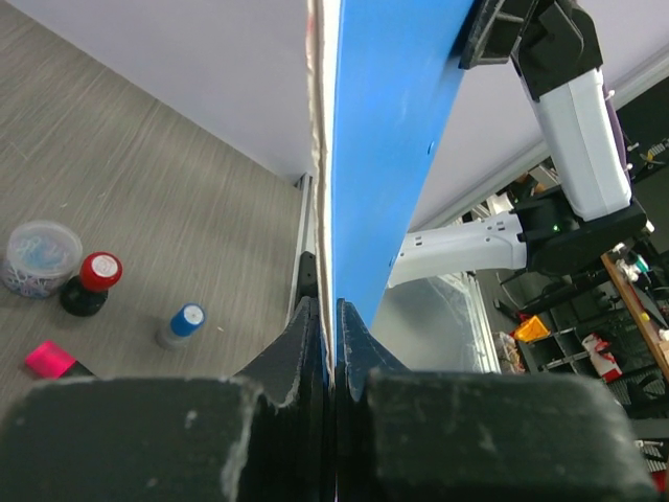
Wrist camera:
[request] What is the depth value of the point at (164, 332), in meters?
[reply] 0.454m
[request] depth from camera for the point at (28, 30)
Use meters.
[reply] 0.570m
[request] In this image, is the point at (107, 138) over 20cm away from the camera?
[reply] Yes
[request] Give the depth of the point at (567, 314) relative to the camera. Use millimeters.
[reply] 3538mm
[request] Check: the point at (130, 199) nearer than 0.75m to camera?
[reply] Yes
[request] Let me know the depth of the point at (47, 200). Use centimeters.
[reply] 46.3cm
